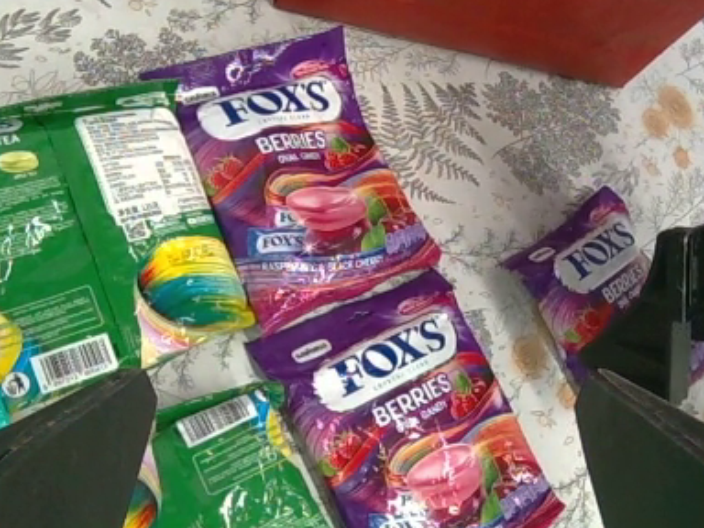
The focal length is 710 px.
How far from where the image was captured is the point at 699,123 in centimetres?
65.5

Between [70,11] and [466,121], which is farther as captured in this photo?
[466,121]

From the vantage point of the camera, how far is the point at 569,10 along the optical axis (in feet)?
1.665

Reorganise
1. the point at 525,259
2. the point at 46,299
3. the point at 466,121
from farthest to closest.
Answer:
the point at 466,121
the point at 525,259
the point at 46,299

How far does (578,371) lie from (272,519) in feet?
0.754

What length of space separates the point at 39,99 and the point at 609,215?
36.8cm

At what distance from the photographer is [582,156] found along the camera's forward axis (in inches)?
22.44

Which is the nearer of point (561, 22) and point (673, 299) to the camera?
point (673, 299)

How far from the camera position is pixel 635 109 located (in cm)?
62.3

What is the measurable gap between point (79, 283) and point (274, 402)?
0.365 feet

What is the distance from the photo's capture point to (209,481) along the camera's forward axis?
0.329m

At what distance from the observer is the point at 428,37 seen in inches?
20.78

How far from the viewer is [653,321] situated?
1.320ft

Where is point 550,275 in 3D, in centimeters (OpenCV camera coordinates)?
(13.5, 0.8, 48.0)

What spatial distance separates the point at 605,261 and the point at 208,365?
0.919ft

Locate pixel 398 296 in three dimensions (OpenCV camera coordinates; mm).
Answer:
(29, 20, 438)

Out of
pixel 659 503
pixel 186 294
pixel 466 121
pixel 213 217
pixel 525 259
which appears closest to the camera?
pixel 659 503

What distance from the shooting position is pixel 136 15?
449 millimetres

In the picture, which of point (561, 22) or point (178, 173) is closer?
point (178, 173)

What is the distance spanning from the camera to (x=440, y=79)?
0.536 metres

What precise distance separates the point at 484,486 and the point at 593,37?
346mm

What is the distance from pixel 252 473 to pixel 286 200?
0.508 feet

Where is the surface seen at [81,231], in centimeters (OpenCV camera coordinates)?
(-13.4, -1.6, 35.9)
